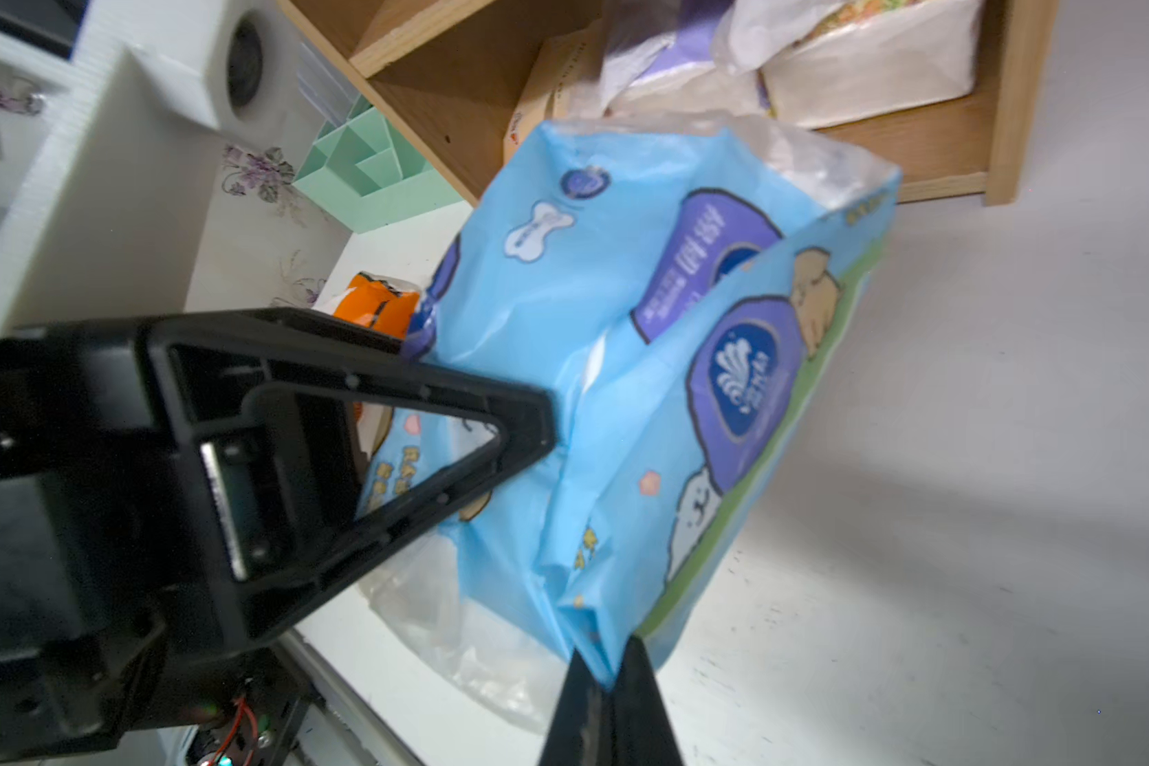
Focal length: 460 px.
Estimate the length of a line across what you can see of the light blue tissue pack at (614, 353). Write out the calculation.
Actual span ≈ 10.2 cm
Opposite edges: (442, 260), (785, 445)
Span in the image = √((785 - 442)² + (445 - 260)²) = 390 px
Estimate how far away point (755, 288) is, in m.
0.09
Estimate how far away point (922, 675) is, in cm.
16.8
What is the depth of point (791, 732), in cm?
18.1
